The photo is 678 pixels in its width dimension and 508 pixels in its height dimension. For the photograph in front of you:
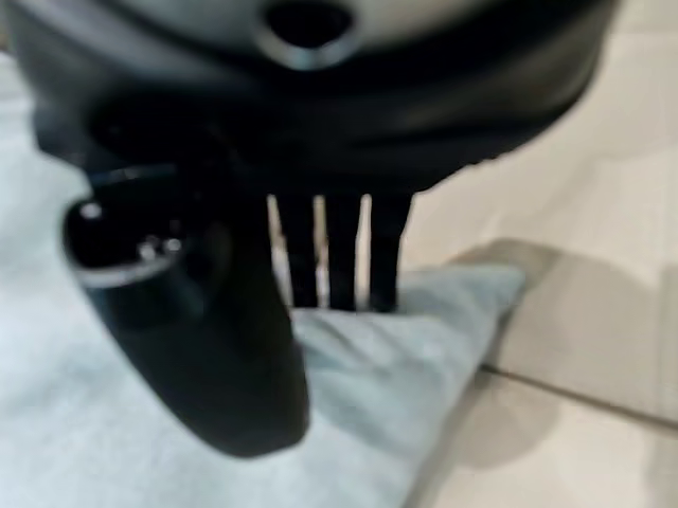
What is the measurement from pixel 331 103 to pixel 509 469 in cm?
18.6

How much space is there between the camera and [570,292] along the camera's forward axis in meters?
0.162

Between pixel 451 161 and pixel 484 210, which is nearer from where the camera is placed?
pixel 451 161

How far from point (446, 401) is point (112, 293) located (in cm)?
14.8

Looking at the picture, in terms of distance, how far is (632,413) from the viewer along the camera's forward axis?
13.3 centimetres

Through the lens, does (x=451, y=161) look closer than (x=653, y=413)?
Yes

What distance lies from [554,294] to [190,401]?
0.174 meters

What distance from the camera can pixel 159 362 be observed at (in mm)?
76

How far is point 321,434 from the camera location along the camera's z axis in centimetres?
14.0

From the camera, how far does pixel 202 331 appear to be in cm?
7.5

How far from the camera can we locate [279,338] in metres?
0.095

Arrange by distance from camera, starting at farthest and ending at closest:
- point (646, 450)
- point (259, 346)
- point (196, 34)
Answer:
point (646, 450), point (259, 346), point (196, 34)

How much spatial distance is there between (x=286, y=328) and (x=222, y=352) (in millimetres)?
23

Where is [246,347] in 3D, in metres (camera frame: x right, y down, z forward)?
(-0.024, 0.022, 0.084)

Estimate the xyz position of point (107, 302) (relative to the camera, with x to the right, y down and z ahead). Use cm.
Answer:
(-4.7, 0.8, 6.6)

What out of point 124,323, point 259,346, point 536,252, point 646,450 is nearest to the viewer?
point 124,323

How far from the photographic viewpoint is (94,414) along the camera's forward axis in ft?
0.444

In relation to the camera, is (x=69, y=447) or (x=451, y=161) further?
(x=69, y=447)

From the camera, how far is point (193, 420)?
0.297 ft

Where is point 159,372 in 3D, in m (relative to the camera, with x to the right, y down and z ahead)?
(-0.043, 0.026, 0.078)

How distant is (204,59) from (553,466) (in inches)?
7.68

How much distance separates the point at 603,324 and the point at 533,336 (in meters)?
0.030

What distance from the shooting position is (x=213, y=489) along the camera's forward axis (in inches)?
5.54
